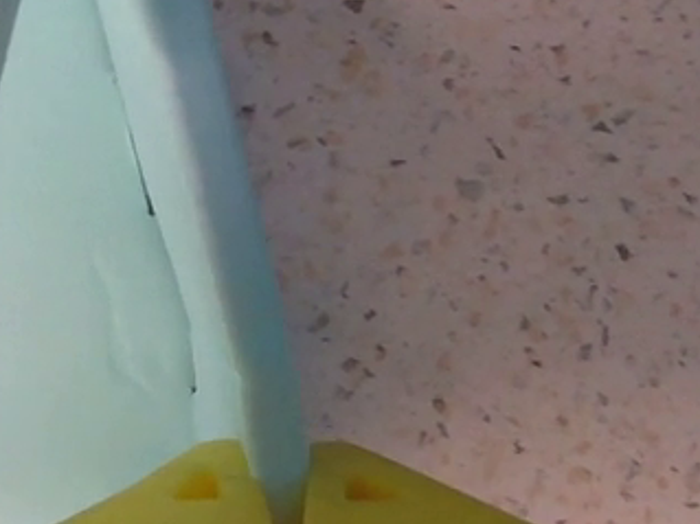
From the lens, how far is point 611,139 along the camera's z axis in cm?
13.6

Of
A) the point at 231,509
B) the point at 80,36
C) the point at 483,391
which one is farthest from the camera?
the point at 483,391

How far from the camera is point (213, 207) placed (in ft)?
0.303

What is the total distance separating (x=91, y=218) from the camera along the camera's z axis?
11.6cm

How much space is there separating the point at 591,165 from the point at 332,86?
43 mm

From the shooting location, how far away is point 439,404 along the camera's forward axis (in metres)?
0.134

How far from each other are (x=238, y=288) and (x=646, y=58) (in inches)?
3.18

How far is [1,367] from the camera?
117 mm

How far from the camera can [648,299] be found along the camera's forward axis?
14.1cm

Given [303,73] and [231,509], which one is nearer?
[231,509]

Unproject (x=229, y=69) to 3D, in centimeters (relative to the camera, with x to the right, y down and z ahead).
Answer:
(-1.7, -2.7, 11.9)

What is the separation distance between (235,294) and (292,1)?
0.050 m

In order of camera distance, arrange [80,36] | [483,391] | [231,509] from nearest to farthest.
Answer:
1. [231,509]
2. [80,36]
3. [483,391]

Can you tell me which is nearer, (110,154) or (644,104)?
(110,154)

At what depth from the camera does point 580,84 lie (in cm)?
13.3

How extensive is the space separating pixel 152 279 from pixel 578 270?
0.214 ft

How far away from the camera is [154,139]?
4.30 inches

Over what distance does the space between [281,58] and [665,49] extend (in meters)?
0.062

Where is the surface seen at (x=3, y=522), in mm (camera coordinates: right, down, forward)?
(-48, 36, 120)

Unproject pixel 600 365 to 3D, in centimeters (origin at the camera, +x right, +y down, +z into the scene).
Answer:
(3.9, 1.6, 14.0)

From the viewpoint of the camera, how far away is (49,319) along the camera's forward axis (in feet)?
0.384

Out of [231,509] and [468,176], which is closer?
[231,509]

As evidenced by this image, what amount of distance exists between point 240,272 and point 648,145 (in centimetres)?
7.7
